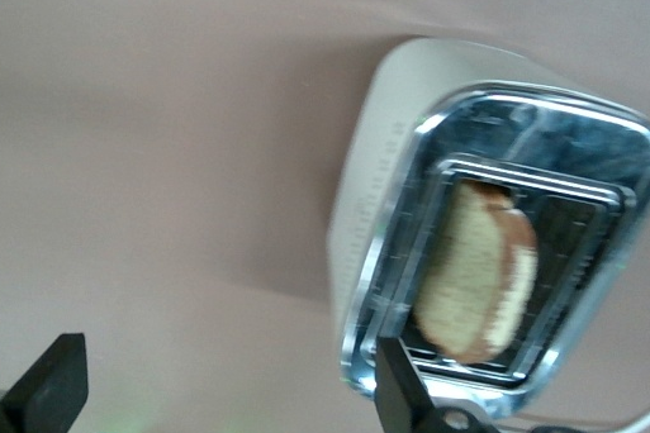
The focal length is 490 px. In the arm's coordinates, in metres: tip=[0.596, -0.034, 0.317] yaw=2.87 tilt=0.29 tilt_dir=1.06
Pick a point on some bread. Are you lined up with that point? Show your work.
Bread: pixel (474, 290)
Spot straight below the gripper: (276, 102)
Offset right in the image ≈ 0.122 m
Offset up in the image ≈ -0.054 m
Image right, in the arm's axes = (cos(yaw), sin(yaw)) = (cos(2.87), sin(2.87)) = (-0.963, 0.268)
Image up, in the arm's axes = (-sin(yaw), cos(yaw)) = (-0.268, -0.963)
Move = offset right × image right + offset up × image up = 0.122 × (-0.963, 0.268) + (-0.054) × (-0.268, -0.963) = (-0.103, 0.085) m
New position = tip + move = (0.596, -0.034) + (-0.103, 0.085) = (0.493, 0.051) m
Length of the move = √((-0.103)² + 0.085²) = 0.134 m
Lined up (within 0.02 m)? 0.134 ≥ 0.02, so no
